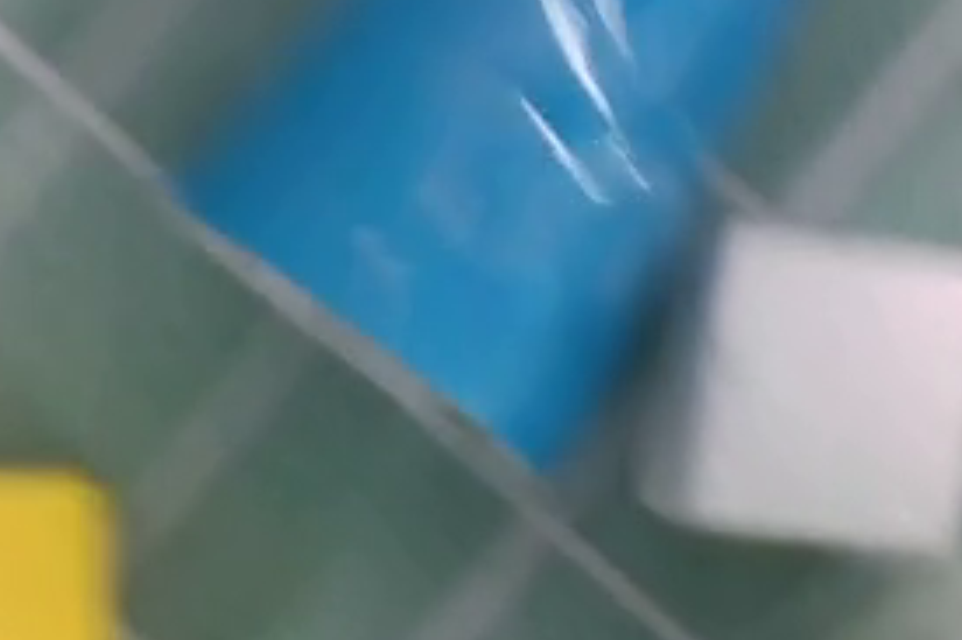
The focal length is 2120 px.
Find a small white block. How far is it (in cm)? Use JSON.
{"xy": [820, 396], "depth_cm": 27.3}
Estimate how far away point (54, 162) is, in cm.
32.1
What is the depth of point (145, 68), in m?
0.32
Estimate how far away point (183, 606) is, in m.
0.32
